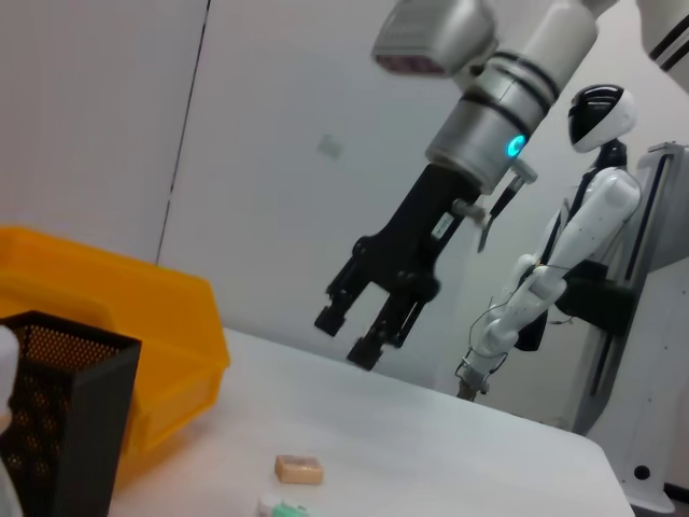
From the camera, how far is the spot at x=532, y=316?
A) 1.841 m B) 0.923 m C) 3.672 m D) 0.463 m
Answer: A) 1.841 m
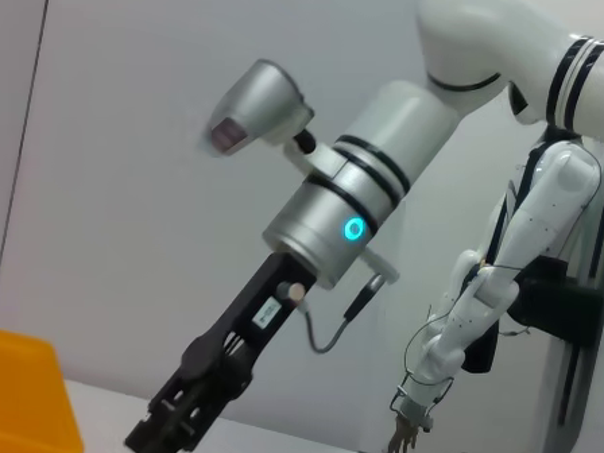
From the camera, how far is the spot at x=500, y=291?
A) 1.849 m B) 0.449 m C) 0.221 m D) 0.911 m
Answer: A) 1.849 m
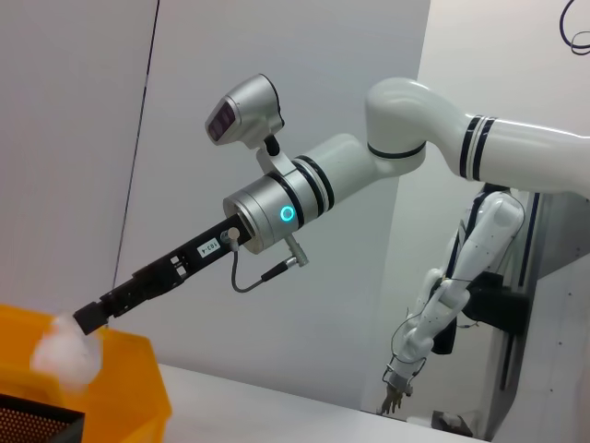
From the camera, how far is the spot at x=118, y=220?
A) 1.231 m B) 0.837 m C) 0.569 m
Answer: B) 0.837 m
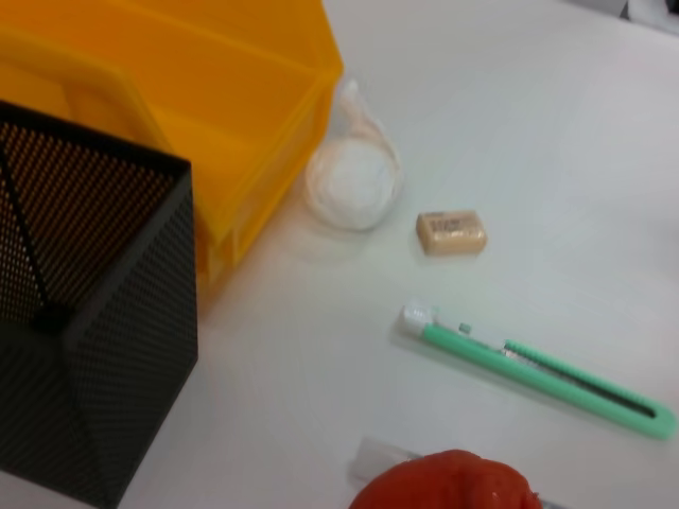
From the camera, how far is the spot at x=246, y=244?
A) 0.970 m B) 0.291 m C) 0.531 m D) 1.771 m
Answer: B) 0.291 m
